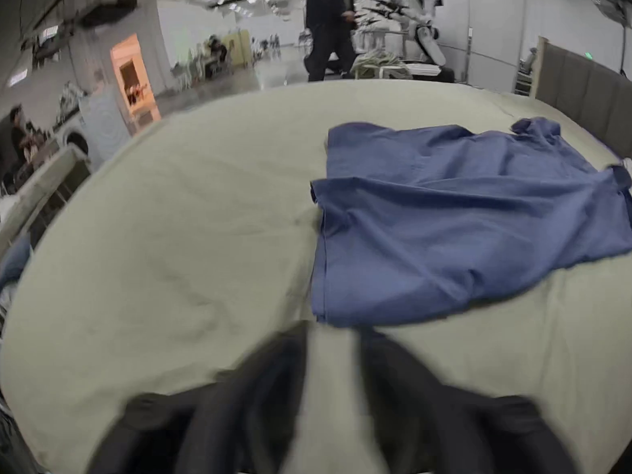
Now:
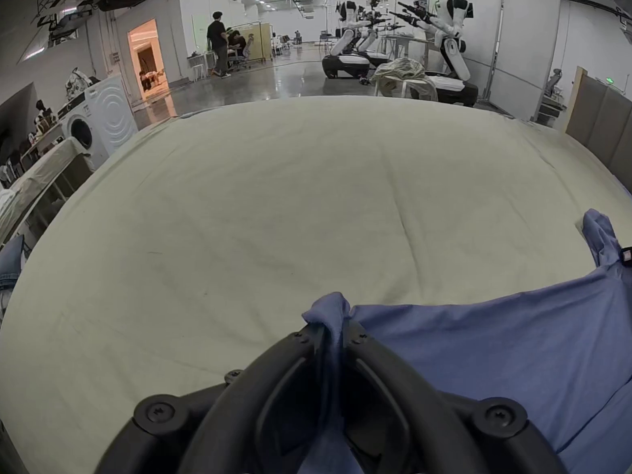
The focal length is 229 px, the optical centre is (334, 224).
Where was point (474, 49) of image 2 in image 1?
[447, 35]
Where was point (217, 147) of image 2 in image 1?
[225, 121]
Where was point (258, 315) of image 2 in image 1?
[278, 197]
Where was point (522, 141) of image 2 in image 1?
[488, 102]
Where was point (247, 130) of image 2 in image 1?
[248, 109]
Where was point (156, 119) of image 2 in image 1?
[145, 129]
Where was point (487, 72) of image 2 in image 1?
[463, 56]
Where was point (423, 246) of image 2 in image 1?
[399, 153]
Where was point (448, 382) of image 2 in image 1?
[433, 215]
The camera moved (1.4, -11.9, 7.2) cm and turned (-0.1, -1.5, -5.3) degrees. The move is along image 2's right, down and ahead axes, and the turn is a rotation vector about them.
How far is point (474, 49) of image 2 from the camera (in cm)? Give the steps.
Same point in image 1: (447, 35)
Lens distortion: too large to triangulate
Depth ≈ 235.5 cm
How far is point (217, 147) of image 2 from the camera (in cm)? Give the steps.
Same point in image 1: (225, 121)
Lens distortion: too large to triangulate
Depth ≈ 43.8 cm
